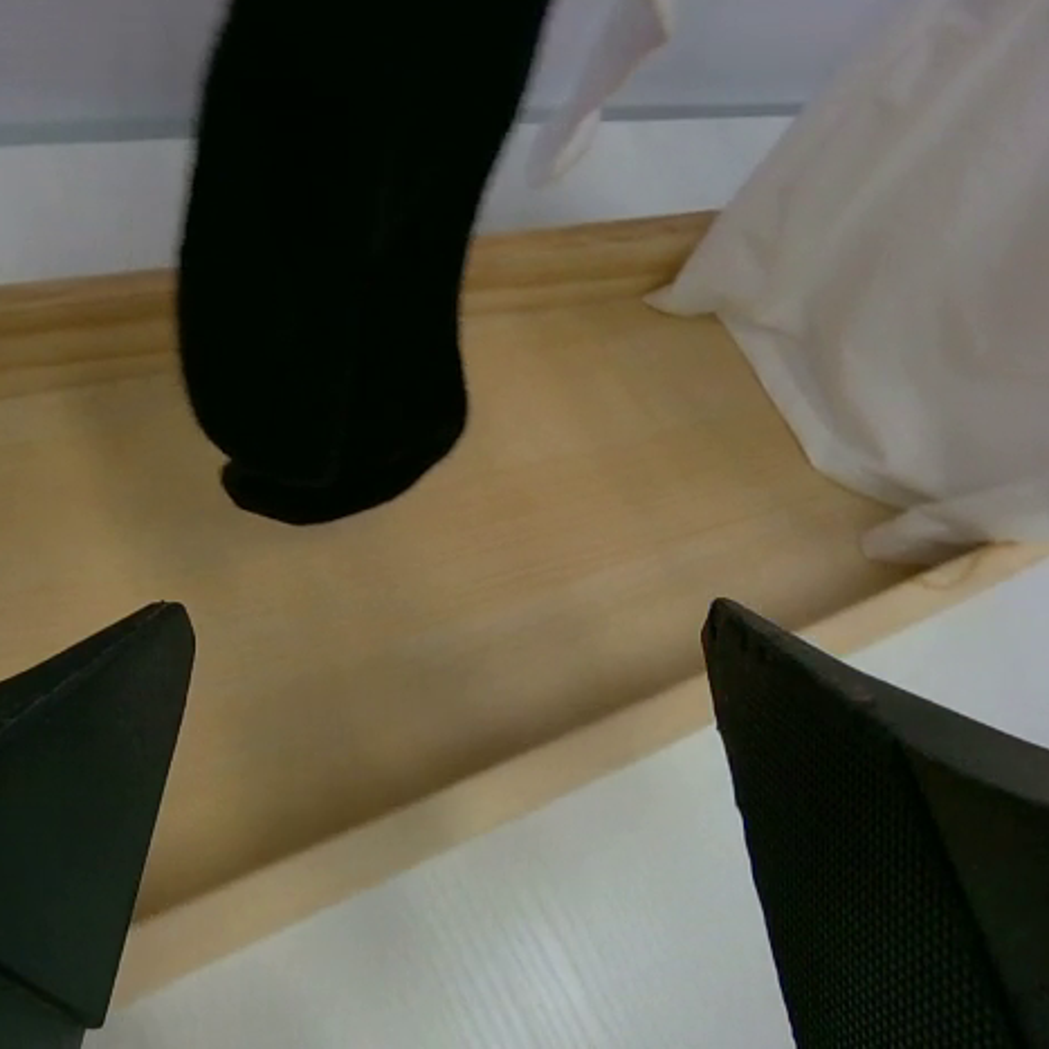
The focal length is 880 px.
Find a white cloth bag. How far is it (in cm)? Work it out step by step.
Location: (922, 272)
Opposite edges: (895, 16), (895, 560)
Apparent span = 560 - 16 = 544 px
True span ≈ 24.3 cm
Depth = focal length × true span / apparent span = 880 × 24.3 / 544 = 39.3 cm
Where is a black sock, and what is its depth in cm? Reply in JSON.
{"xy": [322, 252], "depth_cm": 16.7}
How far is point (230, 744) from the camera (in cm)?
30.4
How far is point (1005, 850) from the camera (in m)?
0.07
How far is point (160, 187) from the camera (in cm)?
42.9
